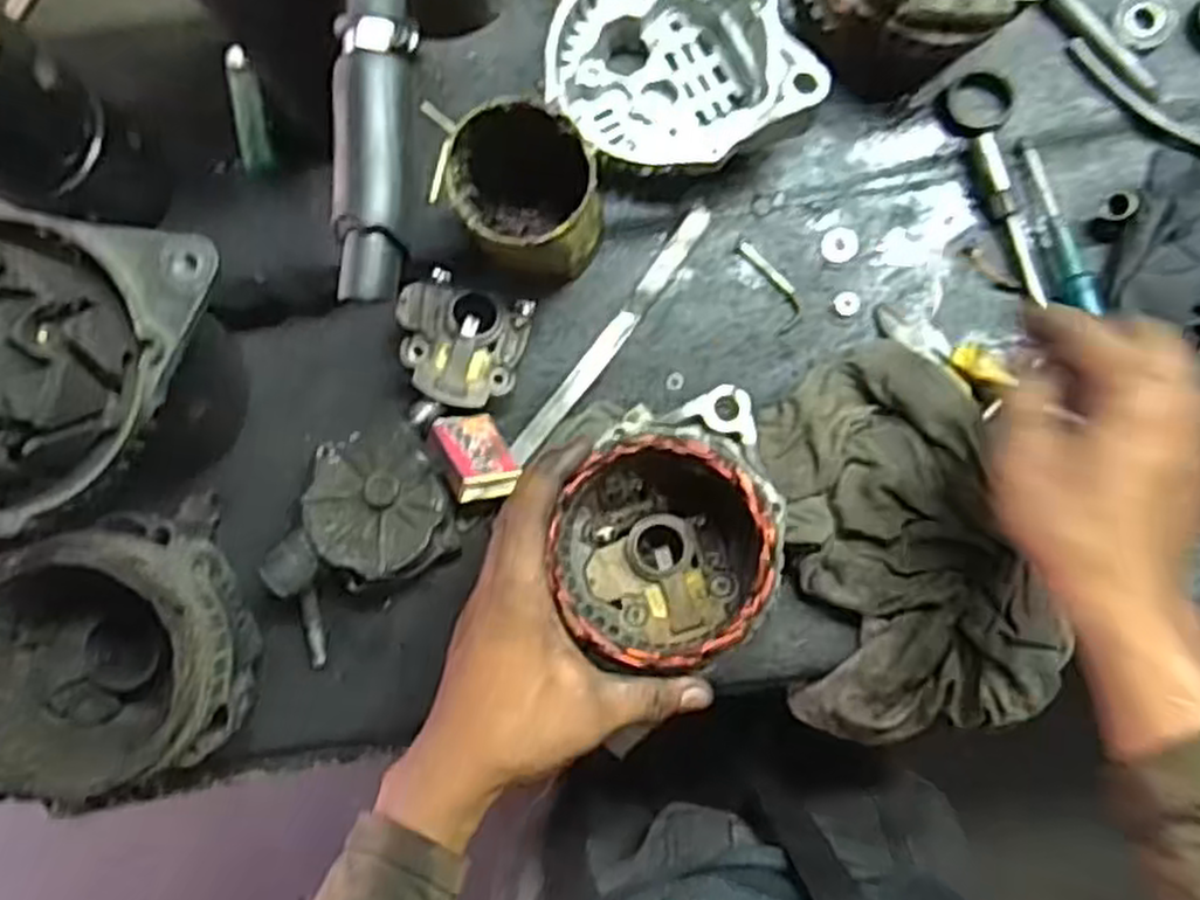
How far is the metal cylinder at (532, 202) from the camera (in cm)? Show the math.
Edges: (526, 99), (526, 276)
Real size: about 9.7 cm
Size in pixels = 276 - 99 = 177 px
Focal length: about 910 px
Depth = focal length * real size / size in pixels = 910 * 9.7 / 177 = 49.9 cm
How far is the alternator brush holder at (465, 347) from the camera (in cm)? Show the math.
Edges: (394, 310), (523, 356)
Real size: about 8.2 cm
Size in pixels = sqrt((523 - 394)^2 + (356 - 310)^2) = 137 px
Depth = focal length * real size / size in pixels = 910 * 8.2 / 137 = 54.5 cm
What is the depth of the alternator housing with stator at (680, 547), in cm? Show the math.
Edges: (691, 400), (691, 673)
Real size: about 14.2 cm
Size in pixels = 673 - 400 = 273 px
Depth = focal length * real size / size in pixels = 910 * 14.2 / 273 = 47.3 cm
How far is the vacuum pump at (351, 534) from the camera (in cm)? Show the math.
Edges: (273, 596), (431, 458)
Real size: about 12.3 cm
Size in pixels = sqrt((431 - 273)^2 + (596 - 458)^2) = 210 px
Depth = focal length * real size / size in pixels = 910 * 12.3 / 210 = 53.3 cm
